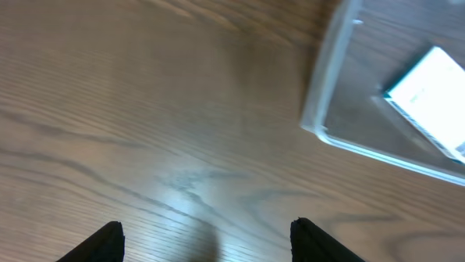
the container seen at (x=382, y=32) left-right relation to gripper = right
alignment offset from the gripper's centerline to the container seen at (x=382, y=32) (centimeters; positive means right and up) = (21, 6)
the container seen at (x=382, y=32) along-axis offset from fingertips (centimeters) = 28
